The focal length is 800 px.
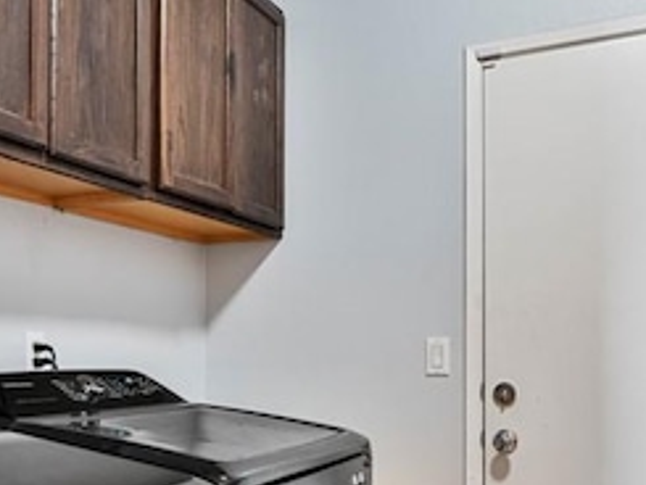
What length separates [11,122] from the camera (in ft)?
5.12

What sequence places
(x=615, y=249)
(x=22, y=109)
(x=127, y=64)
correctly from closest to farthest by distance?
1. (x=22, y=109)
2. (x=127, y=64)
3. (x=615, y=249)

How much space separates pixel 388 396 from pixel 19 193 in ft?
4.19

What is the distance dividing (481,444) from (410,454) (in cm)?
22

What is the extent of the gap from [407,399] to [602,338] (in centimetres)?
59

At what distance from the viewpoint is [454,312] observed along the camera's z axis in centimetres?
249

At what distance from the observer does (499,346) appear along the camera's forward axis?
243cm

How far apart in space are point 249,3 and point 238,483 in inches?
67.8

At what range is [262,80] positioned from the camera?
2630 millimetres

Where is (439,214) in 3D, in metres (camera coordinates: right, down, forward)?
(0.34, -0.07, 2.55)

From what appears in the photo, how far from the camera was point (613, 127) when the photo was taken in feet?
7.88

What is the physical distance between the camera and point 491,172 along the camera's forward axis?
8.24 feet

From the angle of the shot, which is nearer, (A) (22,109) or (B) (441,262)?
(A) (22,109)

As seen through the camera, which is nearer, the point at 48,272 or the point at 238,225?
the point at 48,272

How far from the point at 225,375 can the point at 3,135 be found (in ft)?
4.62

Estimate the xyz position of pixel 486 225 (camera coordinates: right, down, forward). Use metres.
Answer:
(0.48, -0.04, 2.50)

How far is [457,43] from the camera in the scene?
102 inches

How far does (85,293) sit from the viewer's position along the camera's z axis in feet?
7.20

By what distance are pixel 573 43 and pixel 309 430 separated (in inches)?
55.0

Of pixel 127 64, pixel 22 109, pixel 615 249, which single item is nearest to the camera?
pixel 22 109

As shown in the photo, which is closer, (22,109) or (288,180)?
(22,109)

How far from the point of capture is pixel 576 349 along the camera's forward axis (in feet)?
7.70

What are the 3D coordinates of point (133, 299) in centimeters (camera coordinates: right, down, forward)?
(-59, 18, 242)
